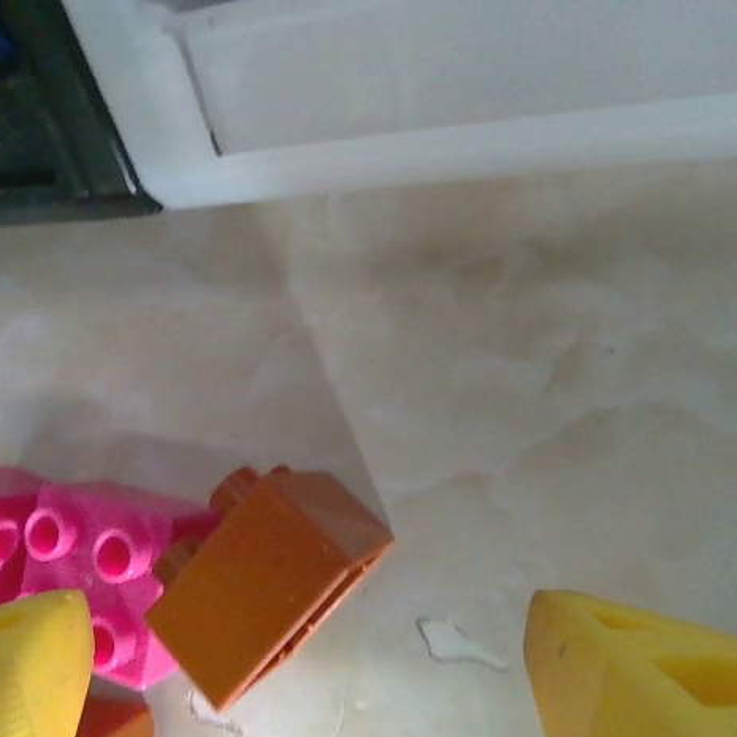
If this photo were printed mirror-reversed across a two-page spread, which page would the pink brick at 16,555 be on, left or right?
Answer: right
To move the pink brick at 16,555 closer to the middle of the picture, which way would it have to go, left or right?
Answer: right
